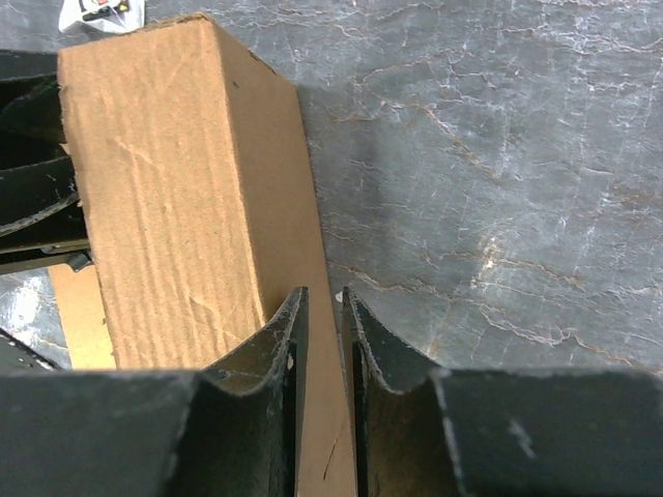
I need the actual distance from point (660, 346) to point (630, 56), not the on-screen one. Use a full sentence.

distance from point (660, 346) to point (630, 56) is roughly 5.0 in

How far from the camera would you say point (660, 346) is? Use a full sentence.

Looking through the camera, point (660, 346) is about 7.1 in away.

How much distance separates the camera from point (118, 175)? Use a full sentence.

Point (118, 175) has a depth from the camera of 4.9 in.

